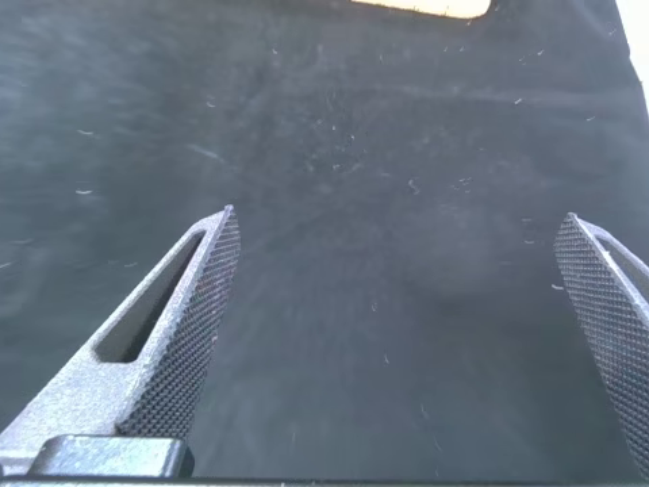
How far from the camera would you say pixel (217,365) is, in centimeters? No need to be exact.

26 centimeters

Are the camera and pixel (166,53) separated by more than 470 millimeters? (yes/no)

no

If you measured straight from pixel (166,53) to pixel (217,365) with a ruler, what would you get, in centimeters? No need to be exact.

25 centimeters

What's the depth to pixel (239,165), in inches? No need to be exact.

12 inches

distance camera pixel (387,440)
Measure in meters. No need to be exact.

0.24 meters

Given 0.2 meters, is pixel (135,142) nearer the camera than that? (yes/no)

no

